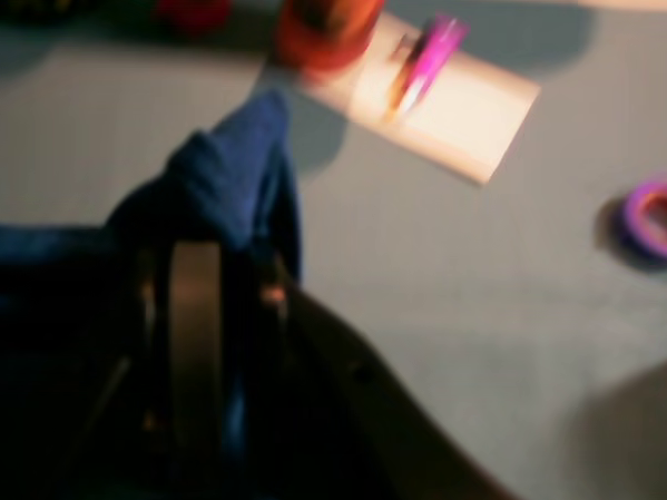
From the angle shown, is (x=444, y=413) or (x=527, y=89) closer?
(x=444, y=413)

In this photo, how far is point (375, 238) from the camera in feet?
1.170

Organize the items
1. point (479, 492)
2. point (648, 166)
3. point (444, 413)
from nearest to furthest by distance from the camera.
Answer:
point (479, 492) < point (444, 413) < point (648, 166)

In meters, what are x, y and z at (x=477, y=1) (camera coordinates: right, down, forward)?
(0.100, -0.179, 0.490)

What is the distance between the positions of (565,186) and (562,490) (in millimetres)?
186

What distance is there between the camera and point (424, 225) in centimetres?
36.9

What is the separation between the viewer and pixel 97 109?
0.366m

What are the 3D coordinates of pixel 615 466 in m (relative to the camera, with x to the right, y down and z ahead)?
(0.135, 0.106, 0.317)

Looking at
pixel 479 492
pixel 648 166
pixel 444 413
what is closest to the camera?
pixel 479 492

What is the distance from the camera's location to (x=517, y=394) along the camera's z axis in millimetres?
325

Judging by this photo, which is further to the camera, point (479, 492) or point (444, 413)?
point (444, 413)

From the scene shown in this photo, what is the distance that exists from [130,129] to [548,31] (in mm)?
309

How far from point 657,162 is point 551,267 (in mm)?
122

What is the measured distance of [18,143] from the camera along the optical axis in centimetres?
34.4

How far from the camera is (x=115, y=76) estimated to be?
382mm

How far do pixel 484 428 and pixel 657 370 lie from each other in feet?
0.345

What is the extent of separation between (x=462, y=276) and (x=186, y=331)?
278 mm

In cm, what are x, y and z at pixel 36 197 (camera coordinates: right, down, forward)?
(-16.9, -3.1, 32.8)

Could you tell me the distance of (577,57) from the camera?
0.477 meters

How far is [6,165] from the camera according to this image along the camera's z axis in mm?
335

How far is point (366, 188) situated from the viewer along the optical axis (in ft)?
1.225

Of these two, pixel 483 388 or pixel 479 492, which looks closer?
pixel 479 492

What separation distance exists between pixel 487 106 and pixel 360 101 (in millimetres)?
84
